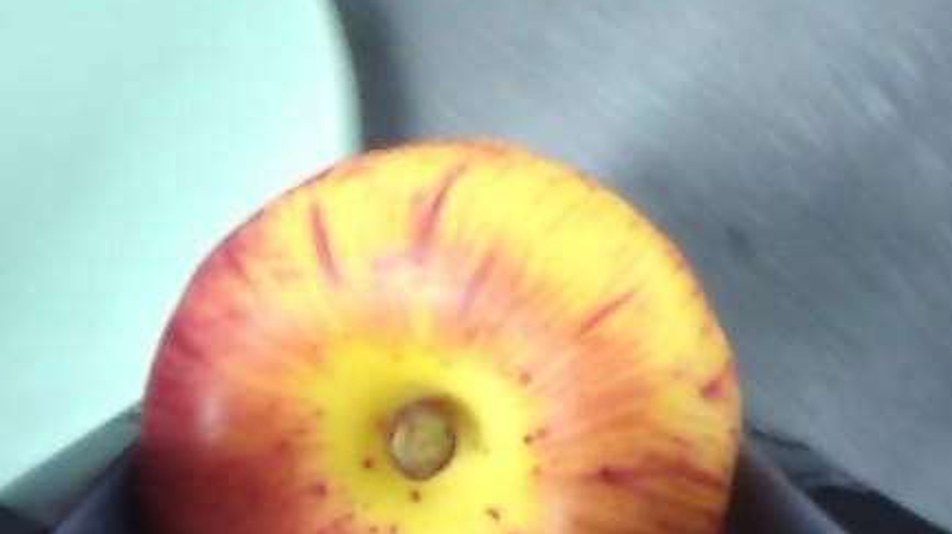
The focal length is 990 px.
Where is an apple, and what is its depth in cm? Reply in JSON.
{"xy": [445, 398], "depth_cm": 10.3}
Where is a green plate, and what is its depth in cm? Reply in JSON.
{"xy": [34, 47], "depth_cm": 26.2}
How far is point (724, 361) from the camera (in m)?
0.11
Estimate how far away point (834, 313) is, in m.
0.23
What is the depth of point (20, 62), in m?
0.26
